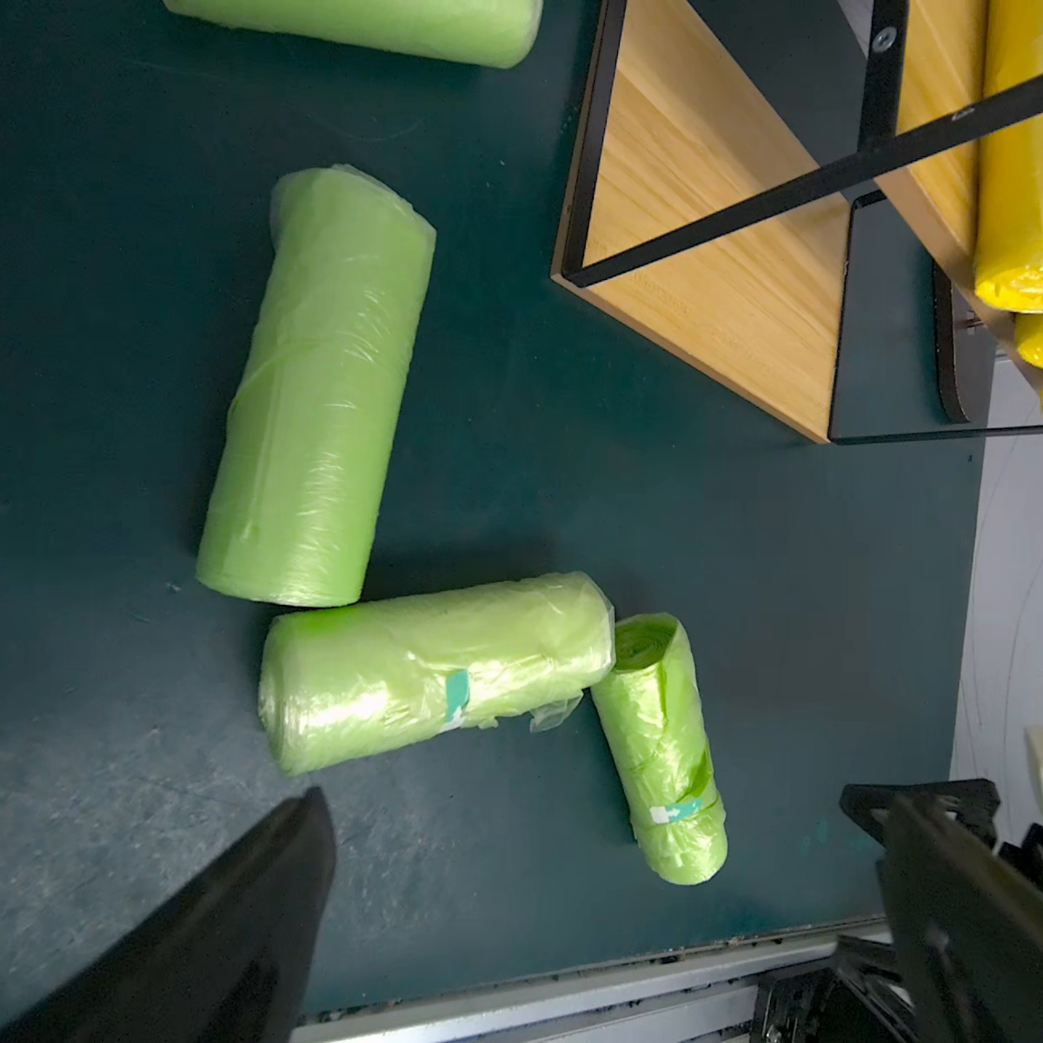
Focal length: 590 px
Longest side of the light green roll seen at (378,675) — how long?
13.7 cm
